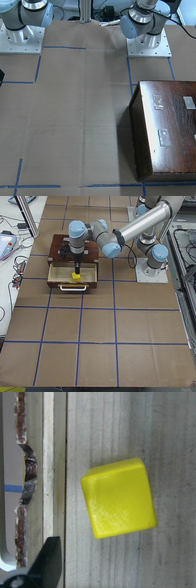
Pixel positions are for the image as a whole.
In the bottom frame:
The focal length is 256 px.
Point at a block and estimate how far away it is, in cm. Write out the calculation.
Pixel: (119, 498)
Endpoints: (86, 506), (150, 491)
Span in pixels = sqrt((150 - 86)^2 + (506 - 491)^2) = 66 px
True span ≈ 4.8 cm
Distance from the camera = focal length * true span / span in pixels = 256 * 4.8 / 66 = 18.6 cm
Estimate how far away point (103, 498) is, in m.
0.188
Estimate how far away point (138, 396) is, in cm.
22.5
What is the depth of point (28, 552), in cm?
18.0
